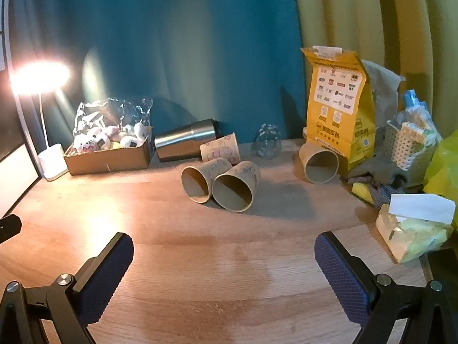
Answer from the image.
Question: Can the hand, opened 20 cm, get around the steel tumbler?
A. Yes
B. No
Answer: A

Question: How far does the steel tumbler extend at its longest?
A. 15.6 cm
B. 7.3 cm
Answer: A

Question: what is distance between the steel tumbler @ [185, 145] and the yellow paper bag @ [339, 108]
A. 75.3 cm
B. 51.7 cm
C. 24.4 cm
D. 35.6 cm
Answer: D

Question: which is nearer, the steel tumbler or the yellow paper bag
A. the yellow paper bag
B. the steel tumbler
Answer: A

